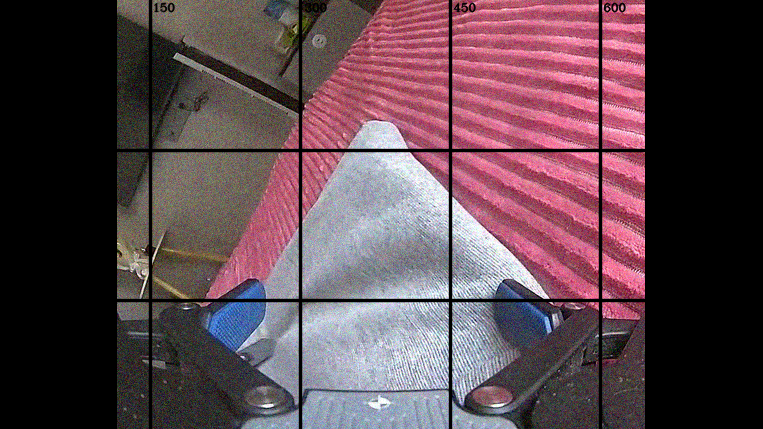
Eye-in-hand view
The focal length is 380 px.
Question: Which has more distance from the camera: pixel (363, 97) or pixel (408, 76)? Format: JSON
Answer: {"result": "pixel (363, 97)"}

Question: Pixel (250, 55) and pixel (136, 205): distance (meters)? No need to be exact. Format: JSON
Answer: {"result_m": 1.4}

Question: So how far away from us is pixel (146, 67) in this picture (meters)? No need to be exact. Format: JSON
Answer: {"result_m": 2.0}

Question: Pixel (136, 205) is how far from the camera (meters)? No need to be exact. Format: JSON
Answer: {"result_m": 2.5}

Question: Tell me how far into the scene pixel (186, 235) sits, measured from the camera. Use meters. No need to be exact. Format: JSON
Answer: {"result_m": 2.7}

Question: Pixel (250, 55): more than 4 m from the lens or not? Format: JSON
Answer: {"result": false}

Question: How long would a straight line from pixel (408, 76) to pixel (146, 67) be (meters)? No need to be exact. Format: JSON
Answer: {"result_m": 2.3}

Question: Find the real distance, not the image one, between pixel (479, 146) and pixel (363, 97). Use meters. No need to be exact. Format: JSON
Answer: {"result_m": 0.3}

